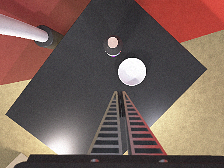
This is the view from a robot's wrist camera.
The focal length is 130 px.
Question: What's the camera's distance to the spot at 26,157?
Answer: ~153.4 centimeters.

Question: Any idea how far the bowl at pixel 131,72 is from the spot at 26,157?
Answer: ~173.0 centimeters.

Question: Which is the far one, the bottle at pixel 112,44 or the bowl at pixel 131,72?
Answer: The bowl.

